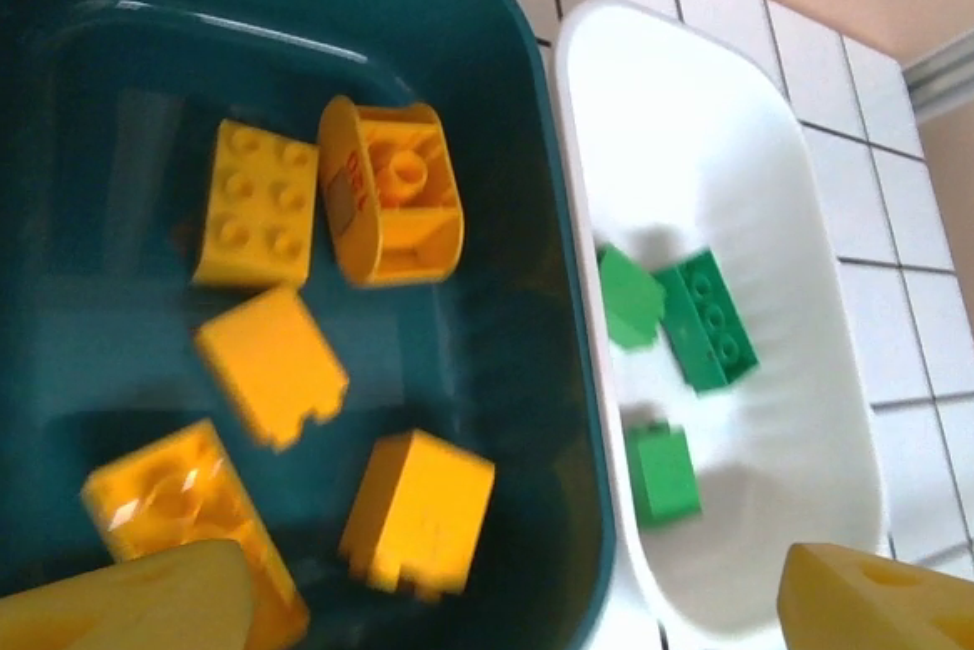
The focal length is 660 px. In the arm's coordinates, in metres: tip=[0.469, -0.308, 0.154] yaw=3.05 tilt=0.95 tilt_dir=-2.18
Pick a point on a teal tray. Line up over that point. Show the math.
Teal tray: at (533, 164)
Going straight down, the gripper lands at: (278, 565)
Gap right in the image: about 0.060 m
Gap up in the image: about 0.129 m
Image right, in the arm's axes = (cos(yaw), sin(yaw)) = (cos(3.05), sin(3.05)) = (-0.996, 0.091)
Image up, in the arm's axes = (-sin(yaw), cos(yaw)) = (-0.091, -0.996)
Move = gap right * image right + gap up * image up = 0.060 * (-0.996, 0.091) + 0.129 * (-0.091, -0.996) = (-0.071, -0.123) m
New position = tip + move = (0.469, -0.308) + (-0.071, -0.123) = (0.398, -0.431) m
Length of the move = sqrt((-0.071)^2 + (-0.123)^2) = 0.142 m
Lined up already (within 0.02 m)? 0.142 >= 0.02, so no
